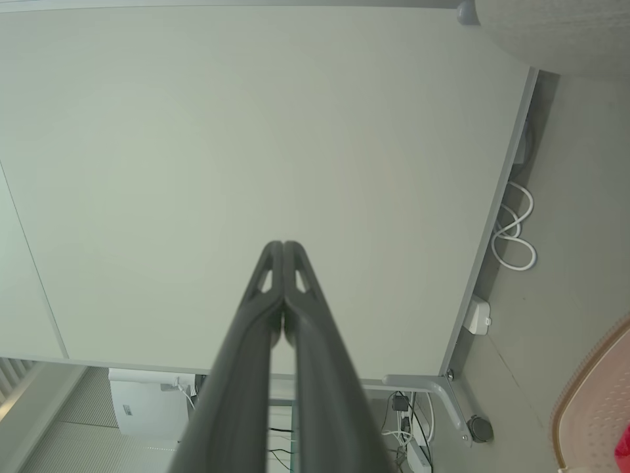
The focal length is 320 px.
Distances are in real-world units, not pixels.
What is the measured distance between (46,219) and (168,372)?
0.587 m

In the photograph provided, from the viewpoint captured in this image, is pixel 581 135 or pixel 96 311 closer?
pixel 581 135

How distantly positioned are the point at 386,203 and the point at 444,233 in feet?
0.550

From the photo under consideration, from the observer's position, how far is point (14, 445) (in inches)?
102.32

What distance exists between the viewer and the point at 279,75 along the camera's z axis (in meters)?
0.631

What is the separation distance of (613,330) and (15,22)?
1087 millimetres

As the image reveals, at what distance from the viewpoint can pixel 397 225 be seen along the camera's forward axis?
0.791 metres

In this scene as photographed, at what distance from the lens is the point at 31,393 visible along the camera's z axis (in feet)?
9.066

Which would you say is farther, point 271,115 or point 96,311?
point 96,311

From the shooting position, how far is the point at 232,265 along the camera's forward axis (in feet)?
2.711

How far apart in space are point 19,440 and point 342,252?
3.852 metres

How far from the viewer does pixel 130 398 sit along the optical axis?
3.658 ft

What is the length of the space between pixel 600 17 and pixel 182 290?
893 mm

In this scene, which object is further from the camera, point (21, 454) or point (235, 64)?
point (21, 454)

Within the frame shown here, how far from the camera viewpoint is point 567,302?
65.6 cm

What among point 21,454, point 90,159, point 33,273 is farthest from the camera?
point 21,454

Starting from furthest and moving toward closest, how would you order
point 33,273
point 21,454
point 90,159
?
point 21,454
point 33,273
point 90,159

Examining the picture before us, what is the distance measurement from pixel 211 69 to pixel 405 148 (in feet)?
1.422

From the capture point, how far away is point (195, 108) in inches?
25.56

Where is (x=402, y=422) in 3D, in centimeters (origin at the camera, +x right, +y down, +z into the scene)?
(38.8, 83.0, 146.2)

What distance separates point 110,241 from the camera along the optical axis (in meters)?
0.778

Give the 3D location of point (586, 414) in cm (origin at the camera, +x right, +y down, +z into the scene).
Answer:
(37.6, 24.7, 45.8)

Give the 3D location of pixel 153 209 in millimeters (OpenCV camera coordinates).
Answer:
(-389, -64, 746)
